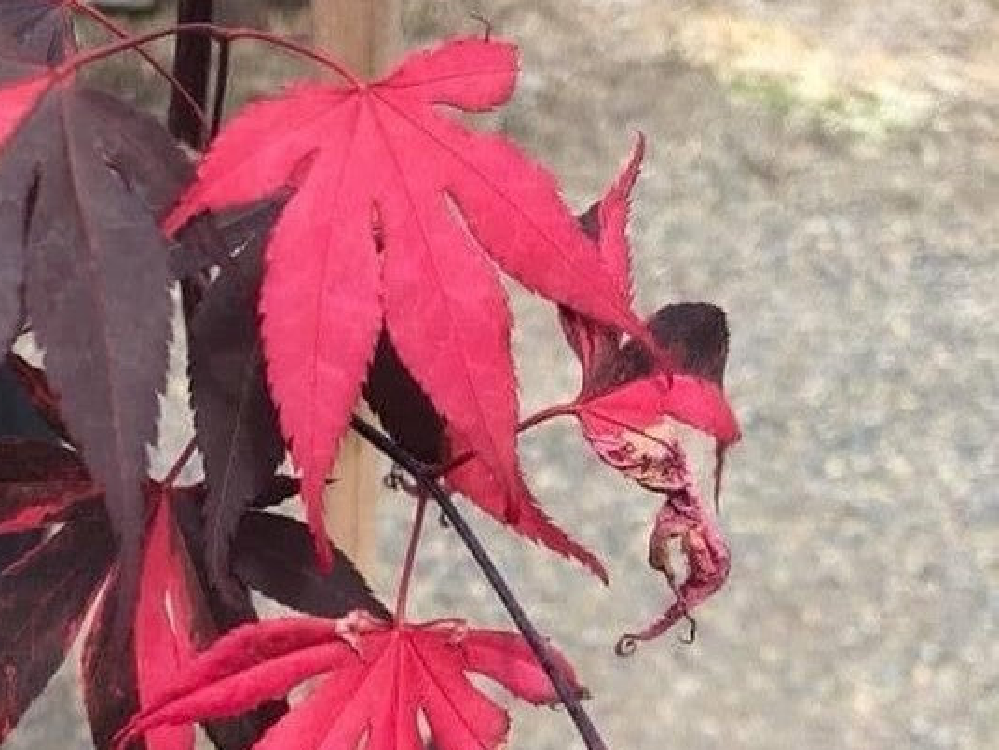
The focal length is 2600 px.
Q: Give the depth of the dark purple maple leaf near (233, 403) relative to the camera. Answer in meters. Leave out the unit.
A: 0.359
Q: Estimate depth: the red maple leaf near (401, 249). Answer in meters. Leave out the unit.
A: 0.354
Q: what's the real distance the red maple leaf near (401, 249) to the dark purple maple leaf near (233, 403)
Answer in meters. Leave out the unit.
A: 0.031
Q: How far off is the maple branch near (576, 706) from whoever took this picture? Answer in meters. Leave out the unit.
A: 0.378
